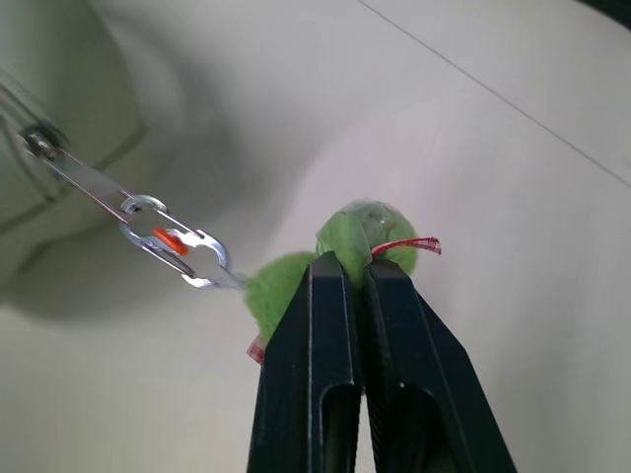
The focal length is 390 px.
Work out how far the point at (371,316) is from the camera's viewpoint. Report lengths in millimeters. A rough figure will do.
Answer:
About 72 millimetres.
Depth estimate for the point at (459,90), please. Report lengths in millimeters. A rough figure will do.
Answer:
About 311 millimetres.
At what distance from the camera does the point at (271,195) appear (millimeters)? A rough figure will do.
Answer:
About 233 millimetres.
how far away is the point at (409,288) from the camera in this shot
Report lengths in millimeters. A rough figure will do.
Answer:
About 75 millimetres.
